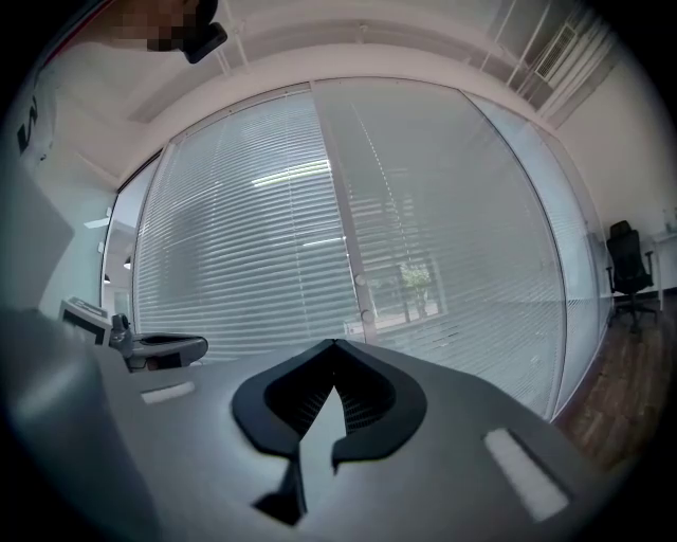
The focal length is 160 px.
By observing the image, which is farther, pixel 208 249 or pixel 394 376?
pixel 208 249

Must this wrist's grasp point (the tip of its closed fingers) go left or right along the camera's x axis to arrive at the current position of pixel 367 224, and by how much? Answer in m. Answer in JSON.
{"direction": "right", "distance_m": 0.074}

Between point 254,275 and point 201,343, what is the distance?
22.2 cm

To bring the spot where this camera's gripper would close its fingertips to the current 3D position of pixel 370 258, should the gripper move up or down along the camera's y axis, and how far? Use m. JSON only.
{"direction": "up", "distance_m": 0.075}

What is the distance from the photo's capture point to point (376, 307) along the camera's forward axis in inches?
13.74

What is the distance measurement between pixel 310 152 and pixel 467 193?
48.8cm

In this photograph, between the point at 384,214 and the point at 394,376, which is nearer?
the point at 394,376

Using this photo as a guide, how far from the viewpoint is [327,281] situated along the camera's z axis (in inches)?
14.24

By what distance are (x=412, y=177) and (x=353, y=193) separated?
17.8cm

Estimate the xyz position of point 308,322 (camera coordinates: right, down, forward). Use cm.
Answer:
(-7.1, 12.2, 34.8)

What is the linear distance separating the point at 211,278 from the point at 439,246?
611mm

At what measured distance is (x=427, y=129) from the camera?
420 mm

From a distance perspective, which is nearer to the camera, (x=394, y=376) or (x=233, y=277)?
(x=394, y=376)

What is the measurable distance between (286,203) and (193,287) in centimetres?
36.7

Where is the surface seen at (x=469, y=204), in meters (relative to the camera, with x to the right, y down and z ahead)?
(0.377, -0.185, 0.374)

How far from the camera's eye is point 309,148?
0.421m

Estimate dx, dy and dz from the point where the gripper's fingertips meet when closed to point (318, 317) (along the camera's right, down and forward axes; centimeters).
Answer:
(-4.0, 5.7, 24.3)

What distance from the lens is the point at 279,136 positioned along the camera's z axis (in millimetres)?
437

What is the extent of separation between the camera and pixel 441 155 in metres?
0.402

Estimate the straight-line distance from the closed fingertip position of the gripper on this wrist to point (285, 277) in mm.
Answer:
290

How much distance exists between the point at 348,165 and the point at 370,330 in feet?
1.436

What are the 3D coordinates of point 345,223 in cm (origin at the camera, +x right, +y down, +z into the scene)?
(1.3, -10.9, 38.2)

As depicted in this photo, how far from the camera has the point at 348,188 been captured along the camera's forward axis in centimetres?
39.5

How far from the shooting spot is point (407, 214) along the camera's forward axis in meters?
0.378

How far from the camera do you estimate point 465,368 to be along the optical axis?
1.017 ft
